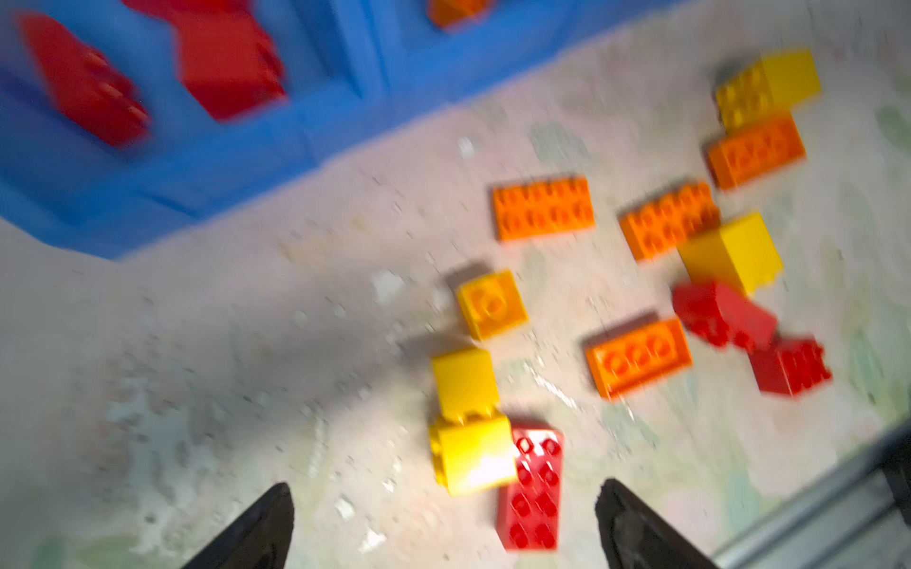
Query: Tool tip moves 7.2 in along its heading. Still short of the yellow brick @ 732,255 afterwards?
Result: No.
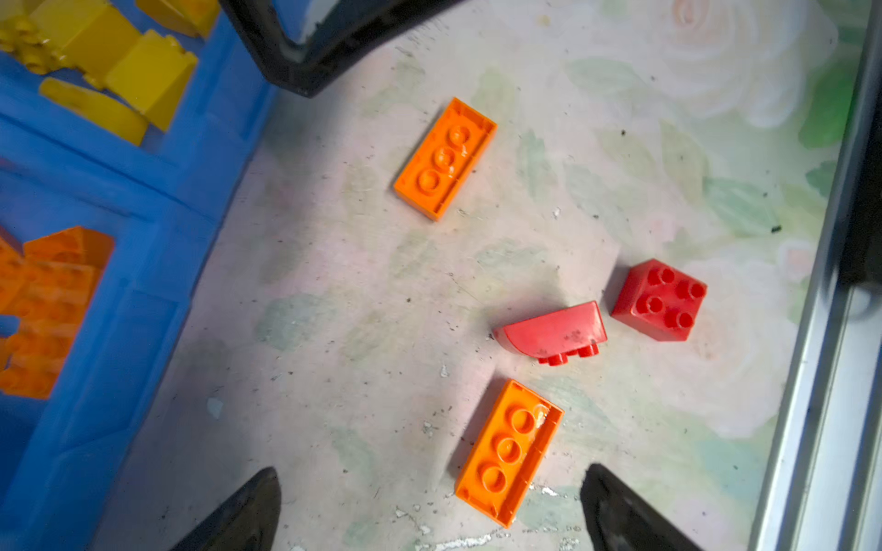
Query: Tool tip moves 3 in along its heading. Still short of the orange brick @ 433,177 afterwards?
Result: Yes.
